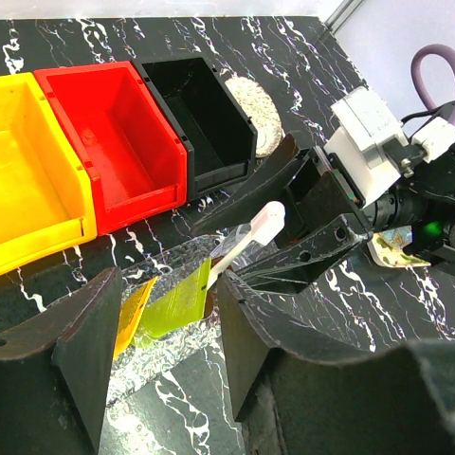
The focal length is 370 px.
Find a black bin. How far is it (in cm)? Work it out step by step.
Location: (200, 108)
Endpoints: (179, 58), (229, 184)
Size in the image = √((229 − 179)² + (184 − 58)²) = 136 px
Real size ≈ 18.1 cm
Distance from the camera = focal length × real size / size in the image = 370 × 18.1 / 136 = 49.2 cm
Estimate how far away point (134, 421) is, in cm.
35.7
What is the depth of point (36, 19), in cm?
52.4
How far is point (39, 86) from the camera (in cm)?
38.4
